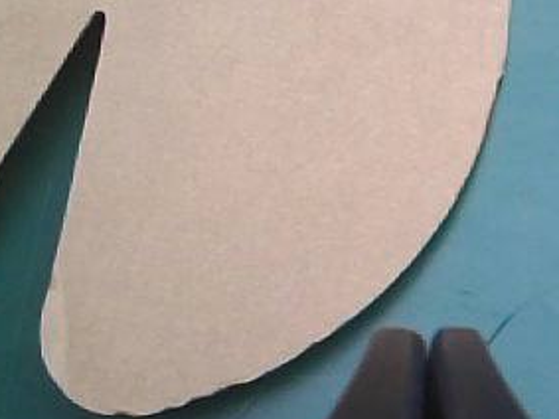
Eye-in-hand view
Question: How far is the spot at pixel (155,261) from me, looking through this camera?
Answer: 23.1 centimetres, roughly.

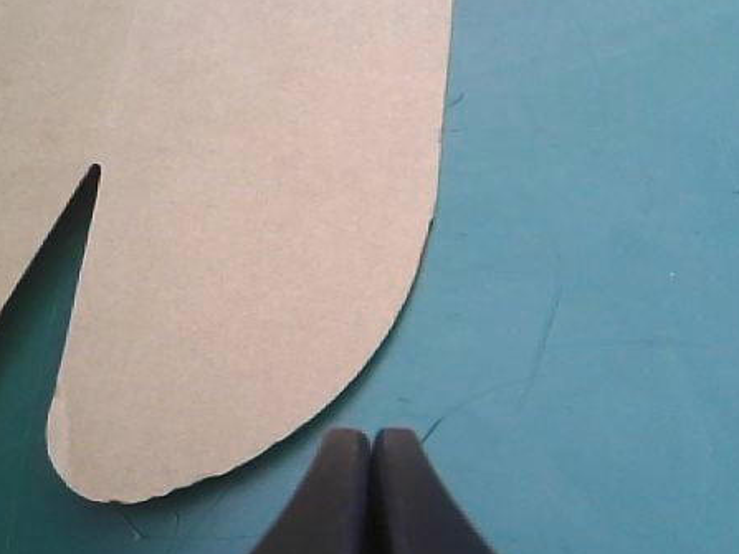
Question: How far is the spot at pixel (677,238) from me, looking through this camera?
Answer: 23.7 centimetres, roughly.

